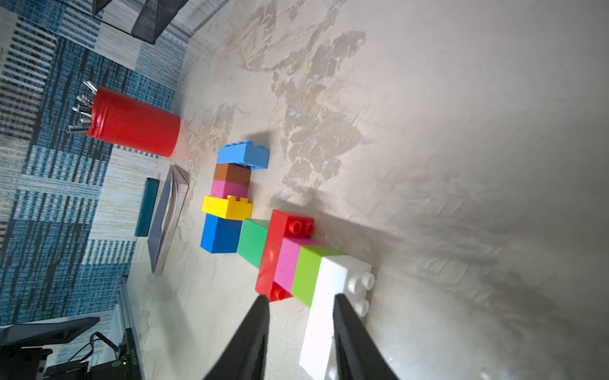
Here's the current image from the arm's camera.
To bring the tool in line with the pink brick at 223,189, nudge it left.
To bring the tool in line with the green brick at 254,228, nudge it left.
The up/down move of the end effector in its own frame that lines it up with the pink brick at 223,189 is 2.3 cm down.
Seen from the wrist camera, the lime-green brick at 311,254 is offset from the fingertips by 0.6 cm to the right.
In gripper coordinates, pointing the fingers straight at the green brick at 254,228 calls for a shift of 4.3 cm to the left and 2.8 cm down.
